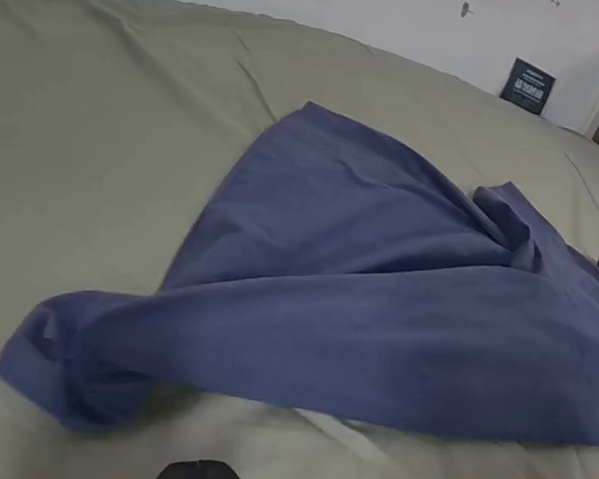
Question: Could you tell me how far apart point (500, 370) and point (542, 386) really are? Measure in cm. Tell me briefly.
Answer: Estimated: 4.8 cm.

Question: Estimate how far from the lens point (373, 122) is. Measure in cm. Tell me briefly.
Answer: 58.8 cm from the camera.

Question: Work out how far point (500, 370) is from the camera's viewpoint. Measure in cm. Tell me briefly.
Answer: Close to 29.4 cm.

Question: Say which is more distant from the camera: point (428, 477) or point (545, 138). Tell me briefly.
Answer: Farther: point (545, 138)

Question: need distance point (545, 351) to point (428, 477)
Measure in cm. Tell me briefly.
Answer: Close to 16.5 cm.

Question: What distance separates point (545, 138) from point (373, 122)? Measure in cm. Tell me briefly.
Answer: Roughly 61.6 cm in a straight line.

